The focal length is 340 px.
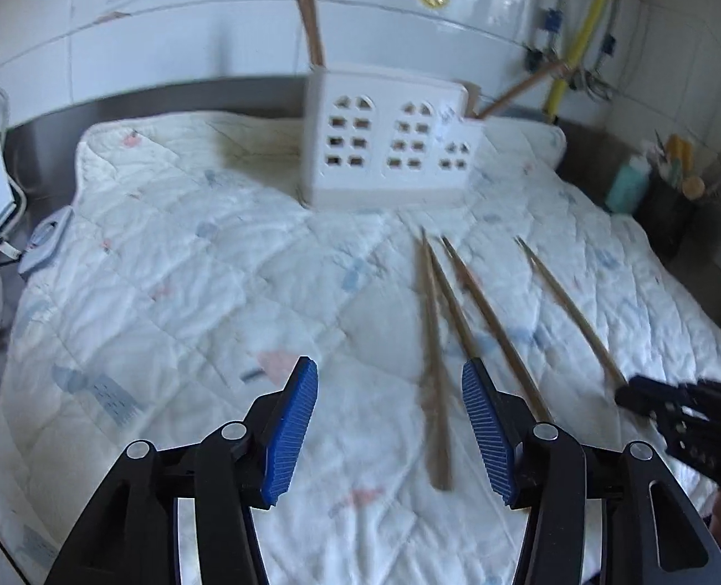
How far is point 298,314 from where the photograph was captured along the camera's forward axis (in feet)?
0.761

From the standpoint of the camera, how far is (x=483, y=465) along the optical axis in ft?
0.538

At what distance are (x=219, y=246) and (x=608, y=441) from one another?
336 millimetres

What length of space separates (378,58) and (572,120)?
0.410m

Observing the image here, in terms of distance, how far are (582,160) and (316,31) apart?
62.5 centimetres

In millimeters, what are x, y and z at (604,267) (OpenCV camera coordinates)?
(287, -28, 328)

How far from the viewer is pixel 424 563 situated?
0.403ft

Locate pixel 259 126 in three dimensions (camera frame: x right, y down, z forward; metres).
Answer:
(-0.128, -0.201, 0.371)

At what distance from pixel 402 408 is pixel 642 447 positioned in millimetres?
143

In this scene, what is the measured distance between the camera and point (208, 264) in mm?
255

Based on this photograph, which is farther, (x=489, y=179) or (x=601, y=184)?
(x=601, y=184)

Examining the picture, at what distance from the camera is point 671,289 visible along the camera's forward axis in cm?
32.0

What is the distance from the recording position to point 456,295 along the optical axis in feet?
0.872

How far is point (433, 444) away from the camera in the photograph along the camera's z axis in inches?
6.80

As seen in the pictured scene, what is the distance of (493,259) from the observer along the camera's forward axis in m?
0.308

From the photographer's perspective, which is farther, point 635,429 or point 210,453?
point 635,429

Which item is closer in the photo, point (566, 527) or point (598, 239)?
point (566, 527)

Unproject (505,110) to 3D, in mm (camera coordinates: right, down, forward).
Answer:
(231, -297, 463)

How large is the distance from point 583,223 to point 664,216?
212mm

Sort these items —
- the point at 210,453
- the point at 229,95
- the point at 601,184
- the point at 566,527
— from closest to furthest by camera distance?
the point at 566,527
the point at 210,453
the point at 229,95
the point at 601,184

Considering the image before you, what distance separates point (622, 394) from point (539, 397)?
71mm

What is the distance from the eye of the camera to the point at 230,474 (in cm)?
6.1

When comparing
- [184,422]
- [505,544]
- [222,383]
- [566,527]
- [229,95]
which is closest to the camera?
[566,527]
